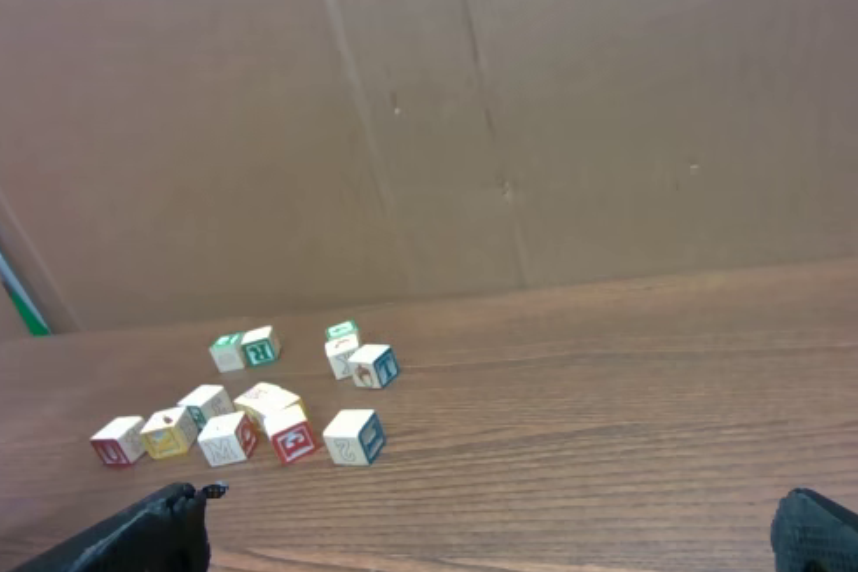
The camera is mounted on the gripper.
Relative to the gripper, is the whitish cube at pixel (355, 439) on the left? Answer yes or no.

Yes.

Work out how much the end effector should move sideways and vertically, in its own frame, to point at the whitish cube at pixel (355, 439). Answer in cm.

Left: 10.9 cm, then down: 18.6 cm.

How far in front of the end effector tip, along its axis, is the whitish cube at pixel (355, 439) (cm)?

26.1 cm.

